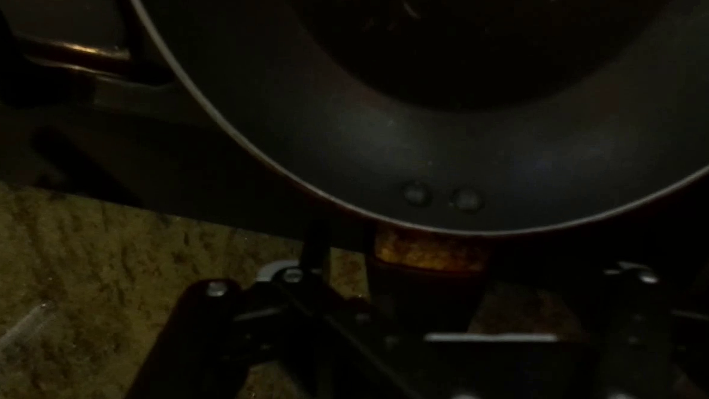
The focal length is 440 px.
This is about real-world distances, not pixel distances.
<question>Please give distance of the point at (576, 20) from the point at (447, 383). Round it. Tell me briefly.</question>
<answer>approx 0.13 metres</answer>
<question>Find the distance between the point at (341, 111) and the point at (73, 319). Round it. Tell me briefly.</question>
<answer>About 0.24 metres, straight-line.</answer>
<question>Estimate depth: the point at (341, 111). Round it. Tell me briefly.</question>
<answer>Maybe 0.15 metres.</answer>
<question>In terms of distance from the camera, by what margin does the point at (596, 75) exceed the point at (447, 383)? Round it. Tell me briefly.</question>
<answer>Something like 0.08 metres.</answer>
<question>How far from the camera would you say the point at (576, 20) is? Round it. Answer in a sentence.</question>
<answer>That's 0.15 metres.</answer>
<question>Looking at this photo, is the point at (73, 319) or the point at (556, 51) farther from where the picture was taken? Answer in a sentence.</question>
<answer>The more distant is the point at (73, 319).</answer>
